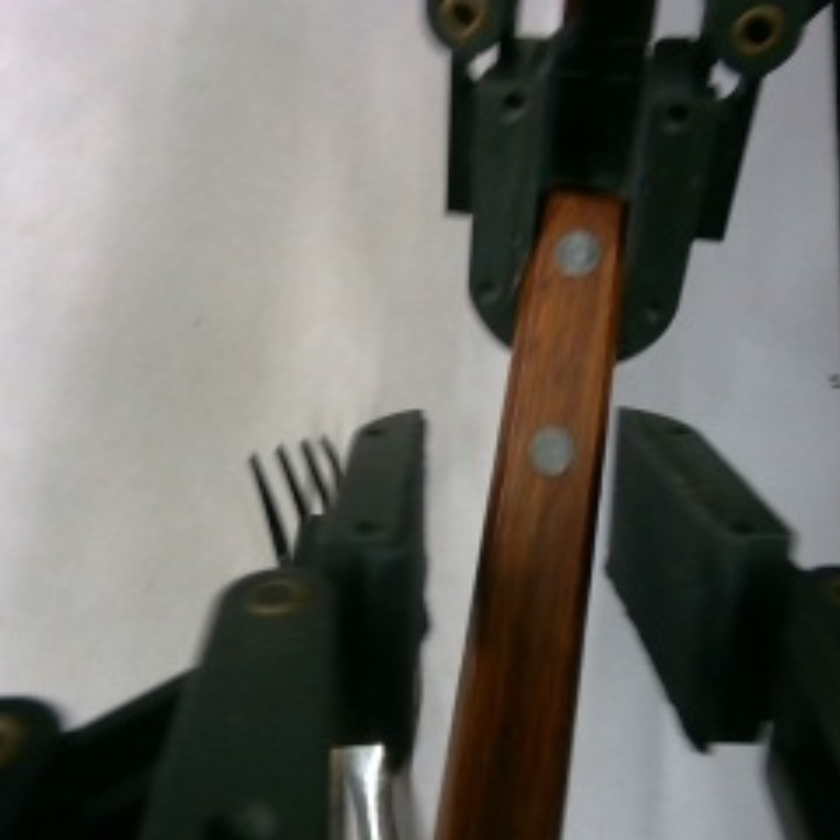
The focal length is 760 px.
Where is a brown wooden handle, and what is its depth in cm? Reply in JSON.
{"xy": [526, 614], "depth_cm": 8.8}
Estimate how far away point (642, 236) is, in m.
0.09
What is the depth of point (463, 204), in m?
0.11
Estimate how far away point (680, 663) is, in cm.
7.7
